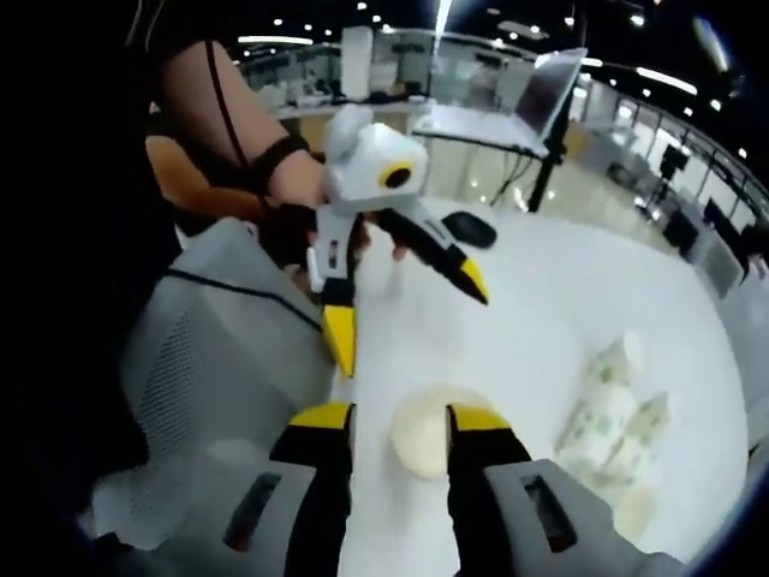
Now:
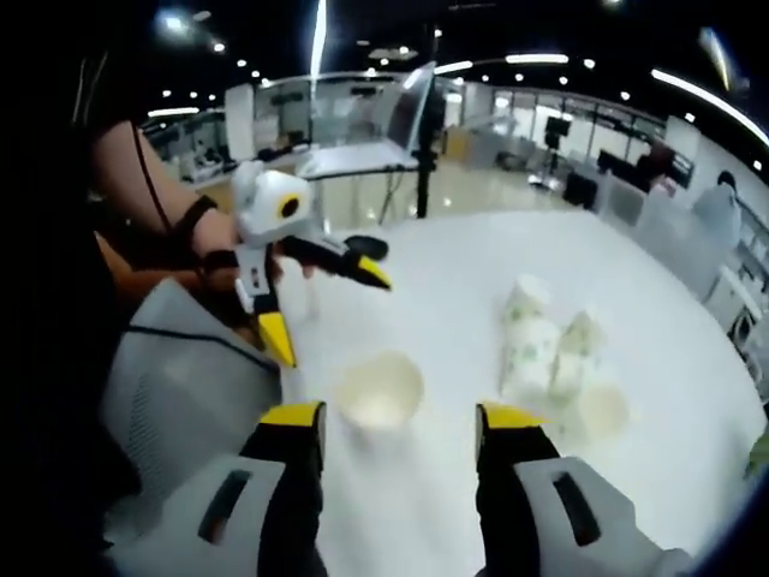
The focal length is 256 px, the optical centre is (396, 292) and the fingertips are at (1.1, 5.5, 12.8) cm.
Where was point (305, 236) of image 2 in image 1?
[407, 212]
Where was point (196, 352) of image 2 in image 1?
[250, 307]
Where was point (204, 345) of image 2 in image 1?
[261, 302]
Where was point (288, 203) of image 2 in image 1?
[396, 173]
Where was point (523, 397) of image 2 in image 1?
[574, 464]
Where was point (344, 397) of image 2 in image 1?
[397, 422]
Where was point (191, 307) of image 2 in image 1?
[254, 255]
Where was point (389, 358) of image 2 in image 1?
[458, 394]
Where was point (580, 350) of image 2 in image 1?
[642, 436]
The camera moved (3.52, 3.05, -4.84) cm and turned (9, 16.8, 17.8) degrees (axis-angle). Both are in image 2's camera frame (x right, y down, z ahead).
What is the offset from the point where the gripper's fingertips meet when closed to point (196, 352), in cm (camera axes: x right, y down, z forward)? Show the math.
Same point in image 1: (250, 307)
Lens distortion: too large to triangulate
Estimated depth ≈ 19.9 cm
Right of the camera ≈ -20.7 cm
Down from the camera ≈ 6.2 cm
Offset = (right, down, depth) - fingertips = (-20.7, 6.2, 19.9) - (1.1, 5.5, 12.8) = (-21.8, 0.7, 7.1) cm
Would closing now pinch that exact spot? no
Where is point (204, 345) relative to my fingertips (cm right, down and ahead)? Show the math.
Same point in image 1: (261, 302)
Lens distortion: too large to triangulate
Estimated depth ≈ 21.5 cm
Right of the camera ≈ -20.8 cm
Down from the camera ≈ 5.7 cm
Offset = (right, down, depth) - fingertips = (-20.8, 5.7, 21.5) - (1.1, 5.5, 12.8) = (-21.9, 0.2, 8.7) cm
Would closing now pinch that exact spot? no
